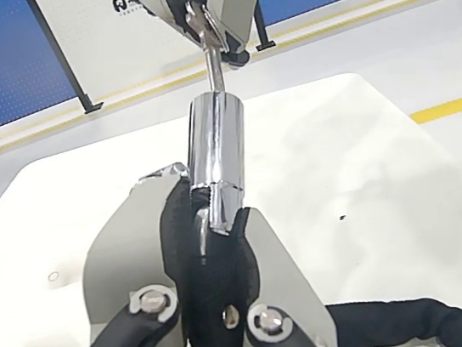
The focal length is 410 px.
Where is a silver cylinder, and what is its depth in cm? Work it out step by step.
Location: (214, 111)
Edges: (188, 162), (243, 162)
Size in pixels = 243 - 188 = 55 px
True size ≈ 1.7 cm
Distance = focal length * true size / size in pixels = 410 * 1.7 / 55 = 12.7 cm
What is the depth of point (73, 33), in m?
2.920
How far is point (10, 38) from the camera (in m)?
2.884
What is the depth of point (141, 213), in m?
0.109
